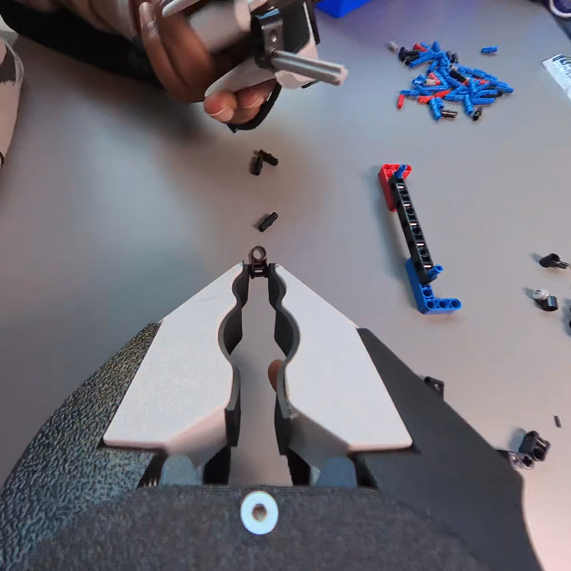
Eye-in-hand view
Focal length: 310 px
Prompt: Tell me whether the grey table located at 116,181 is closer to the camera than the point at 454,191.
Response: yes

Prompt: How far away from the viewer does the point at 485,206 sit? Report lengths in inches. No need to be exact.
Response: approx. 10 in

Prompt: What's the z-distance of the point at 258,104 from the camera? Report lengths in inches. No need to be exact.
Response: approx. 6 in

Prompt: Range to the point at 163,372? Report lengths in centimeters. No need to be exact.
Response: approx. 8 cm

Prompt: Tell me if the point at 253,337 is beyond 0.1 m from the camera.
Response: yes

